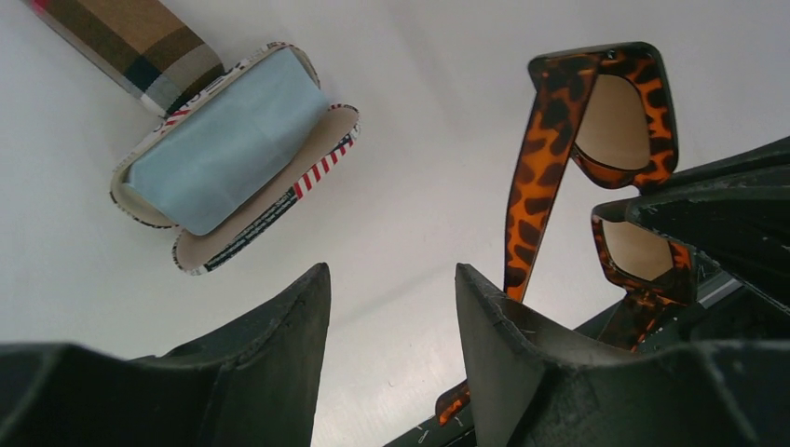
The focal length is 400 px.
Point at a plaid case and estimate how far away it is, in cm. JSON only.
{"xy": [127, 33], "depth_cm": 25.9}
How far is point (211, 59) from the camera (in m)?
0.28
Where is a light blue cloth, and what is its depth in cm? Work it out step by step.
Pixel: (221, 155)
Edge pixels: (158, 209), (311, 80)
Size in pixels = √((311 - 158)² + (209 - 80)²) = 200 px
Actual size ≈ 13.8 cm
Depth = focal length · actual size / size in pixels = 400 · 13.8 / 200 = 27.6 cm
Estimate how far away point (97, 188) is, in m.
0.28
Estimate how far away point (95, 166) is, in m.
0.28
